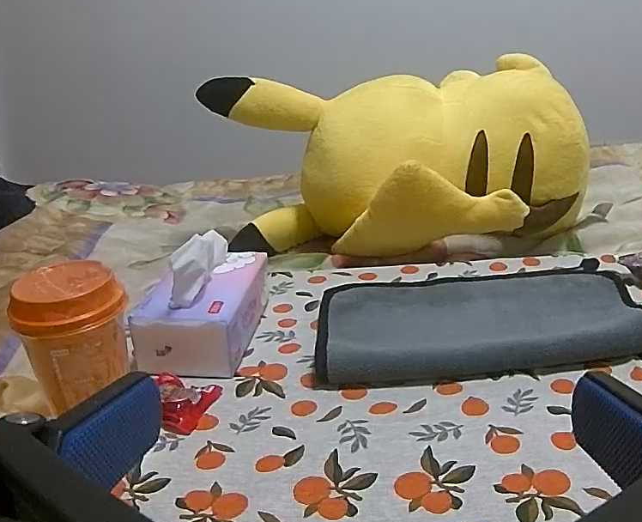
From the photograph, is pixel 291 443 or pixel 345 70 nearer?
pixel 291 443

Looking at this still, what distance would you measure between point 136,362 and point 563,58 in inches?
64.24

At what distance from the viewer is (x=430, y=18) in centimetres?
171.7

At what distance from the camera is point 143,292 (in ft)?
2.496

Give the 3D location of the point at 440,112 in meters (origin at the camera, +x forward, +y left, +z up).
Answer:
(0.797, -0.153, 0.190)

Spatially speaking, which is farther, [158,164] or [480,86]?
[158,164]

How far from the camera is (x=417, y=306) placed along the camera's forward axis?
0.609 m

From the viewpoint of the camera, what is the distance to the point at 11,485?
8.2cm

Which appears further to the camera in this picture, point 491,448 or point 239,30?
point 239,30

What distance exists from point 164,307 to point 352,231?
30.2 cm

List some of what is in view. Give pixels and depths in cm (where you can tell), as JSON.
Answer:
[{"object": "grey towel", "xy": [481, 326], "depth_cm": 55.1}, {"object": "tissue box", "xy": [202, 317], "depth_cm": 51.7}, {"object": "orange-print cloth", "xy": [365, 477], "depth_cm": 40.0}, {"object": "orange cup", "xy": [69, 331], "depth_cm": 37.1}, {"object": "yellow plush", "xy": [434, 159]}, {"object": "red wrapper", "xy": [185, 398], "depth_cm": 48.2}]

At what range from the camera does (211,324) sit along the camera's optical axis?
51.4 centimetres

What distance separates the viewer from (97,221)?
3.100 ft

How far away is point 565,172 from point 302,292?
36.9 cm

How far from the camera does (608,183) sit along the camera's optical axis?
38.74 inches

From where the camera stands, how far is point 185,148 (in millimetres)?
1895

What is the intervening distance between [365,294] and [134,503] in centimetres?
33.4

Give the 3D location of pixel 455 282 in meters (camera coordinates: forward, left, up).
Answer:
(0.659, -0.140, -0.023)
